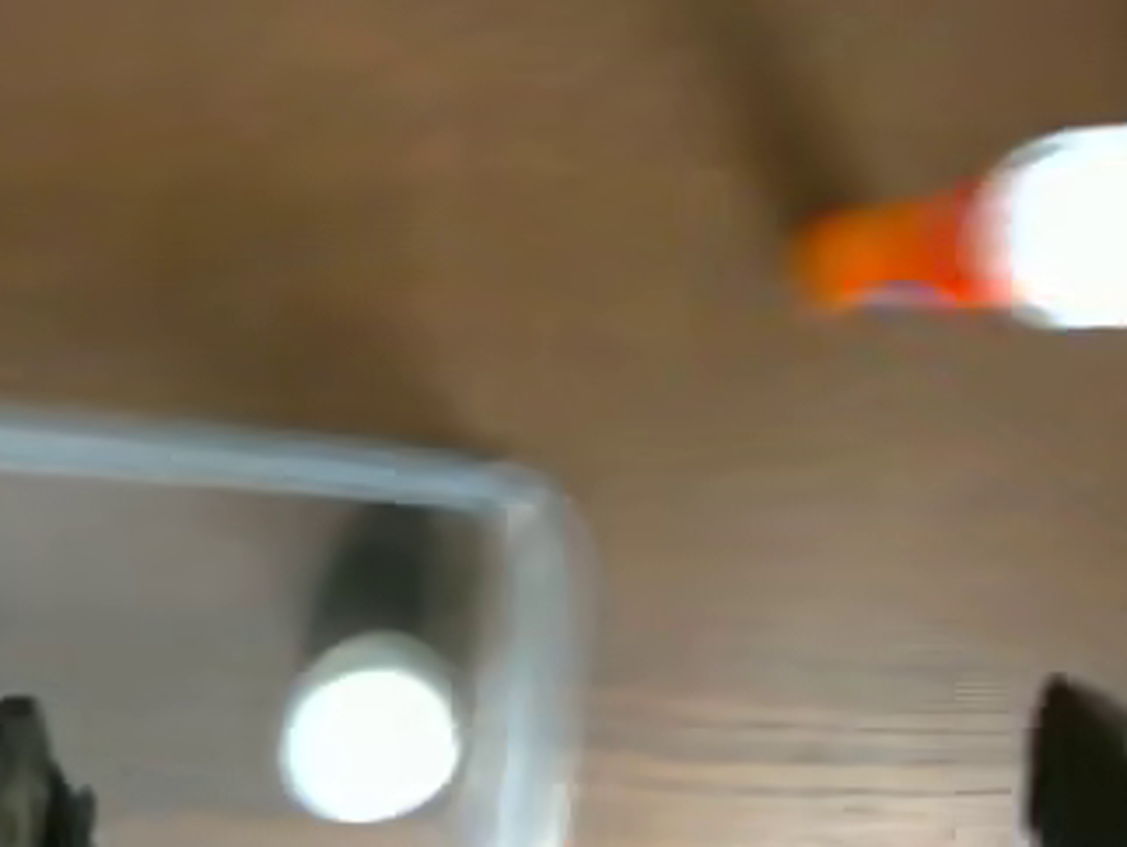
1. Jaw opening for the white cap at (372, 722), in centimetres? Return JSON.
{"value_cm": 3.2}
